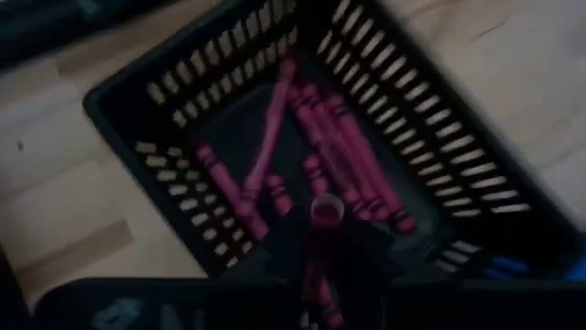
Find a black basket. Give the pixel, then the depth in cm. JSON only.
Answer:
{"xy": [430, 137], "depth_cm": 13.3}

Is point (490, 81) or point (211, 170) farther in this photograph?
point (490, 81)

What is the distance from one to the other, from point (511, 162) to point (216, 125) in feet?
0.43

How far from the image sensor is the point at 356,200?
0.488 ft

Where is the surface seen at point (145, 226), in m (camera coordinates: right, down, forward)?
(-0.074, 0.029, 0.145)

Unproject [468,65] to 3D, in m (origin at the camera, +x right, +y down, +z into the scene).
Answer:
(0.103, -0.060, 0.174)

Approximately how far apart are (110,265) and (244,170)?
7.8 centimetres

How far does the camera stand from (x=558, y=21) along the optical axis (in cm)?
18.4

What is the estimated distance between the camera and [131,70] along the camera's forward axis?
104 mm

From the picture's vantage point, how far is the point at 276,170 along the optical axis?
153 millimetres

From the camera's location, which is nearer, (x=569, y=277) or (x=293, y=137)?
(x=569, y=277)

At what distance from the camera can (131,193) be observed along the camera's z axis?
0.15 metres

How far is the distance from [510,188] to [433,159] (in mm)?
33

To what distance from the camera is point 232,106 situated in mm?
156

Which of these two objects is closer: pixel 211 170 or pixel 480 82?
pixel 211 170

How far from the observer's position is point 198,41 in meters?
0.11

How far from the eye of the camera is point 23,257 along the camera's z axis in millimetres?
138

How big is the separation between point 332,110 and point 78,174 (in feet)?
0.43
